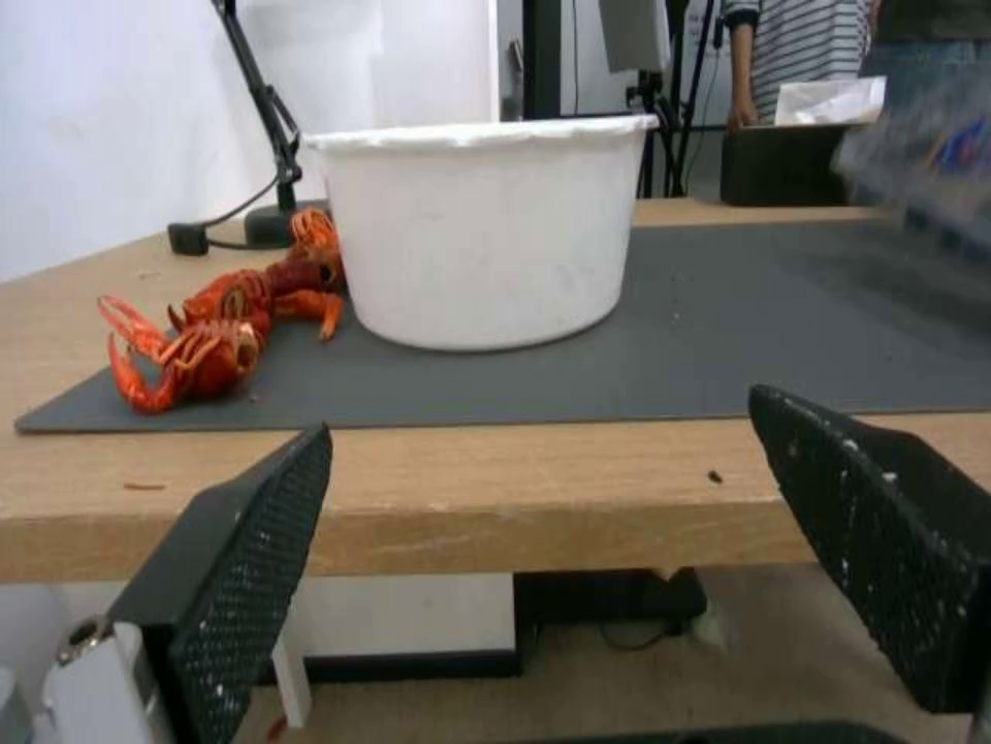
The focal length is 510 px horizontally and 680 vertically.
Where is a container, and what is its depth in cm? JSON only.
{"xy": [486, 230], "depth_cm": 25.2}
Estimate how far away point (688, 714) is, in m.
0.97
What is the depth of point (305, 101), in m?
0.76
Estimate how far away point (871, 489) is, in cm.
8.0
